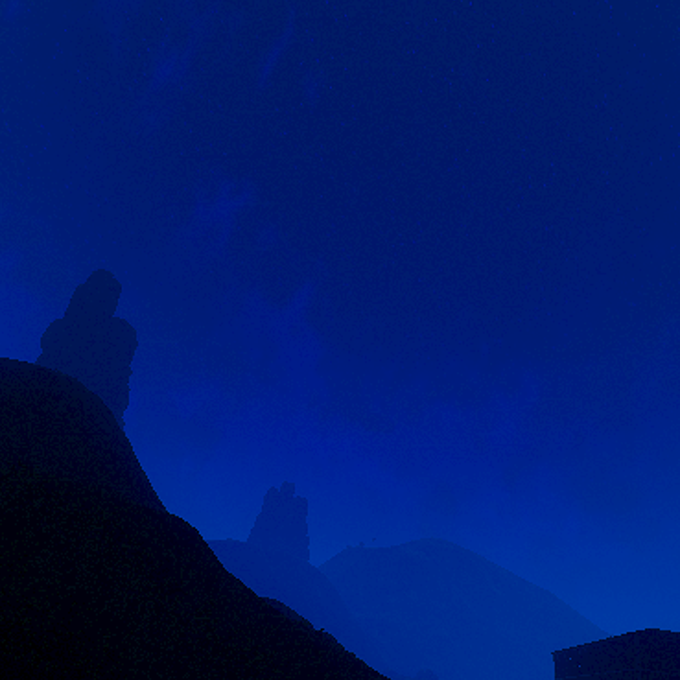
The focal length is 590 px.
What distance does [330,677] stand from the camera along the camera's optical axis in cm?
2587

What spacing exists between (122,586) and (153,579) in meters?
1.94

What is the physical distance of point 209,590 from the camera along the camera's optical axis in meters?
26.0

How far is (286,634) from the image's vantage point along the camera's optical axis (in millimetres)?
26677

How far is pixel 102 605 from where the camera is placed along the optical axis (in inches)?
783

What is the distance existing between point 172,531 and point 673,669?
3249cm

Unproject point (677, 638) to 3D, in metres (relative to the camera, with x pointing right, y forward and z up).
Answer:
(21.52, 37.49, -19.23)

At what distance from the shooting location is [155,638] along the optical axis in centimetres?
2178

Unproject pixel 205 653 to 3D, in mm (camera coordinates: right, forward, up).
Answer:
(-5569, 23007, -12927)

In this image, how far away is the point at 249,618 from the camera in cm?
2640

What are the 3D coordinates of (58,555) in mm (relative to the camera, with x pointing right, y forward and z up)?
(-10131, 20033, -7747)

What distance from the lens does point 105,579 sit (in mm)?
21179

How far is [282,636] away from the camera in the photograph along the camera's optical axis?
86.6ft

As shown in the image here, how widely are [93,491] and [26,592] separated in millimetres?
8441

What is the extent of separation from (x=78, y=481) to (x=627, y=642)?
3581 centimetres

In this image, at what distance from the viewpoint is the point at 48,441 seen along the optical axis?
34.9m
